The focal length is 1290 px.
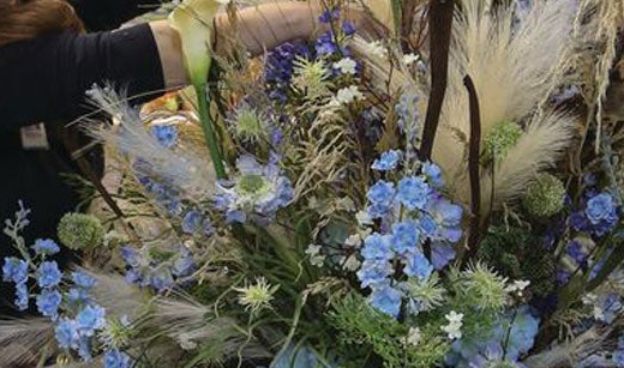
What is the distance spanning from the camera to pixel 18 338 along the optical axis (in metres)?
1.05

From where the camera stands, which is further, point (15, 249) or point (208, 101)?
point (15, 249)

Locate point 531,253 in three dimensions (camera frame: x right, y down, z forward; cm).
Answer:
(15, 5, 87)

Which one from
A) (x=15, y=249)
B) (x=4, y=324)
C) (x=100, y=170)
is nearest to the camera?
(x=4, y=324)

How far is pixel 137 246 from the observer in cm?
98

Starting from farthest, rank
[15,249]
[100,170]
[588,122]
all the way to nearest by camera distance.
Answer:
[15,249] > [100,170] > [588,122]

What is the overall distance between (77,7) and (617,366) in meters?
1.32

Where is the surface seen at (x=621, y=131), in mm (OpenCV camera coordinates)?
(209, -36, 872)

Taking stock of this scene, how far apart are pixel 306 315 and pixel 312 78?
16 centimetres

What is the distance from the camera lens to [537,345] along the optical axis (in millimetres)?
877

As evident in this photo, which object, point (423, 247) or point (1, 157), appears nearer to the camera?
point (423, 247)

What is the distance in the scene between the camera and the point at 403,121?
845 millimetres

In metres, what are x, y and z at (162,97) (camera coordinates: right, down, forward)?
(-0.14, -0.08, 1.24)

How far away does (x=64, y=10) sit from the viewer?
1.60 meters

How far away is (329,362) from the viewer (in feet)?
2.83

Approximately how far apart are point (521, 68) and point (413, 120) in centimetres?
8

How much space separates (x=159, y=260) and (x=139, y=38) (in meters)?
0.53

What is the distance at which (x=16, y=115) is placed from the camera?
1.49 metres

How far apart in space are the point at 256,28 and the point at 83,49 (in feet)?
1.73

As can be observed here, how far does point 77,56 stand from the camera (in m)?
1.44

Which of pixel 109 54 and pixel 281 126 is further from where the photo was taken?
pixel 109 54

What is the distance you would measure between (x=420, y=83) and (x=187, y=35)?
0.18 metres

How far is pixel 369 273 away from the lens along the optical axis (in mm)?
792
